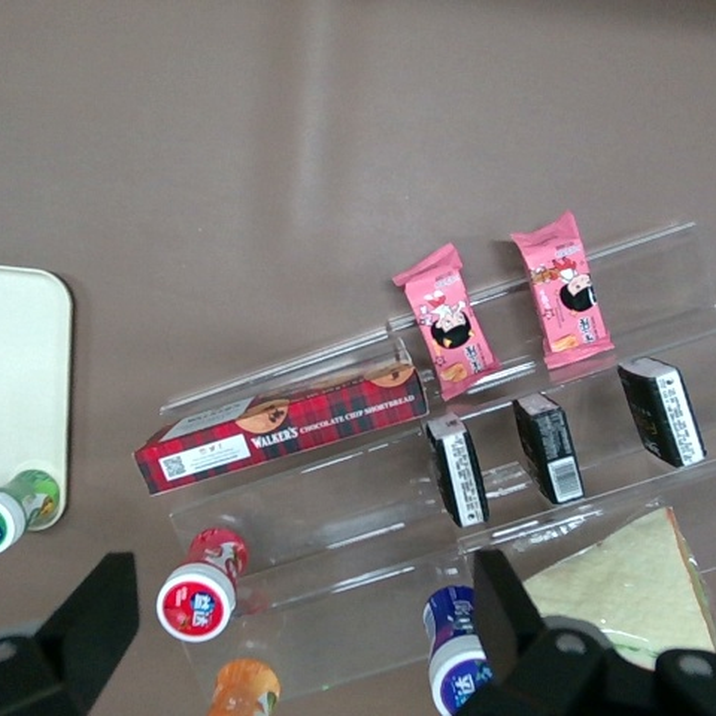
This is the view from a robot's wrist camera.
Once the photo is flipped left to right, which side of the frame holds the sandwich at (618,595), left or right?
left
When adding a border on one side to centre the sandwich at (618,595), which side is left without a border, right or left?
left
